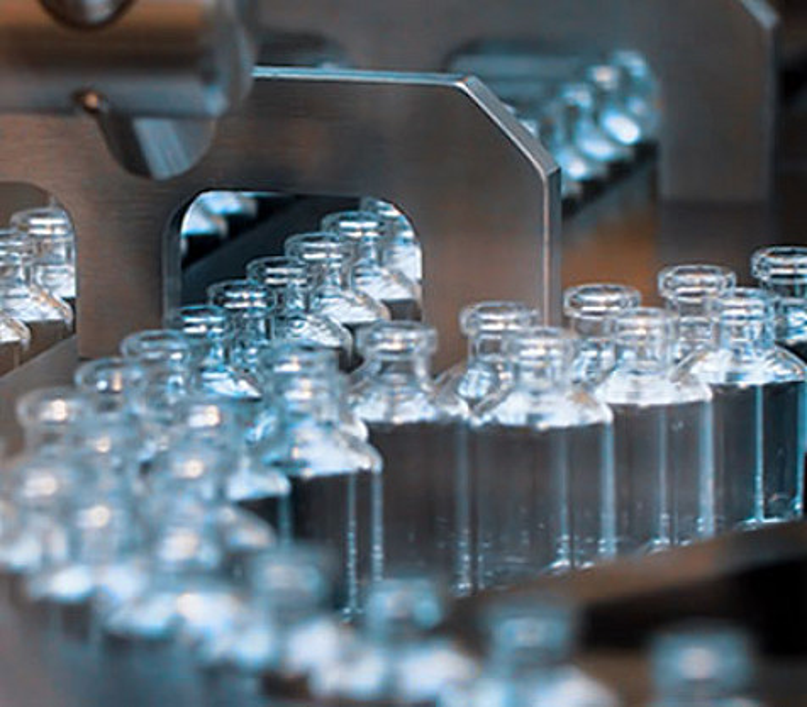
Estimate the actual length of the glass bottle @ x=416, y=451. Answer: Probably 6.9 centimeters.
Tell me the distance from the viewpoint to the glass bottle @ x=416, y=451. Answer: Approximately 88.5 centimeters.
